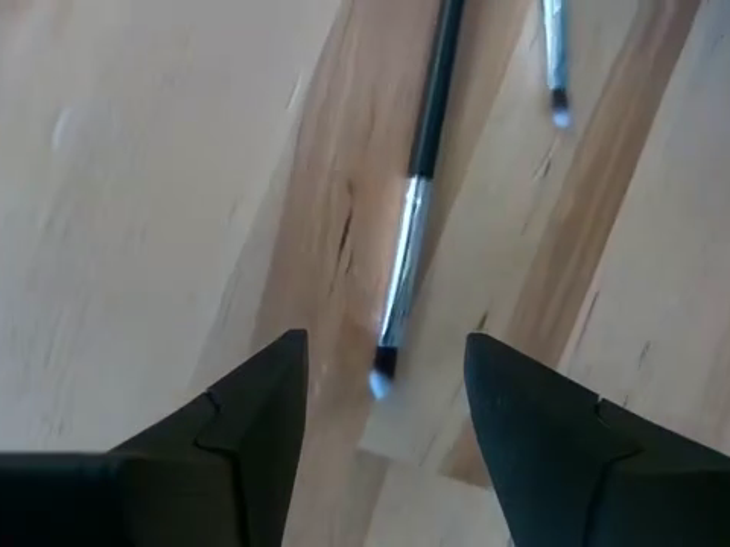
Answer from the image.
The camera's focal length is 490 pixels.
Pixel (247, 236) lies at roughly 4.4 inches from the camera.
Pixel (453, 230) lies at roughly 4.8 inches from the camera.
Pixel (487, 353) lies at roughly 3.7 inches from the camera.
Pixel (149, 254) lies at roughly 4.3 inches from the camera.
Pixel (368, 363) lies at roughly 4.8 inches from the camera.
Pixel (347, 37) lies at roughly 4.5 inches from the camera.
